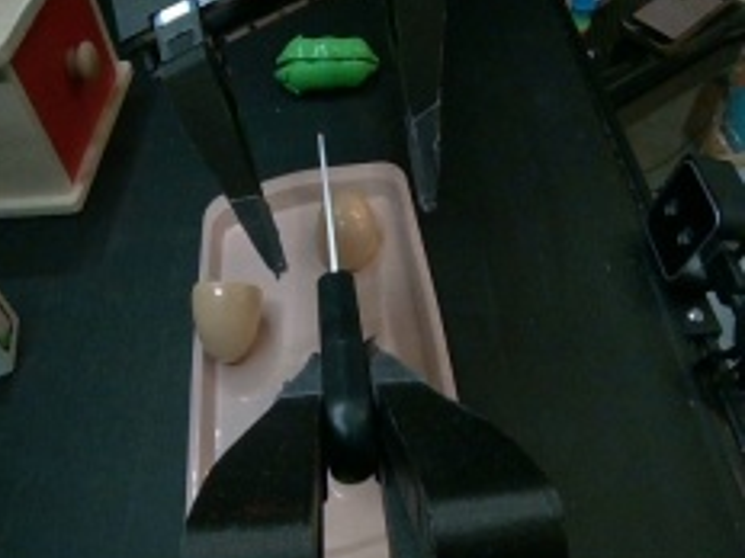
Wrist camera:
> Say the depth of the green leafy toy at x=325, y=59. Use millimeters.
408 millimeters
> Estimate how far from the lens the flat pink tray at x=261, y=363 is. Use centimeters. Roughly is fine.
31 centimeters
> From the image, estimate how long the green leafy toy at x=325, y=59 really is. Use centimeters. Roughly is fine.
8 centimeters
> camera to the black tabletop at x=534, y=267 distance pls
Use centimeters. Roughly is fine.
31 centimeters
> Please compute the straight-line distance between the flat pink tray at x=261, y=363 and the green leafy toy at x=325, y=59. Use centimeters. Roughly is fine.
21 centimeters
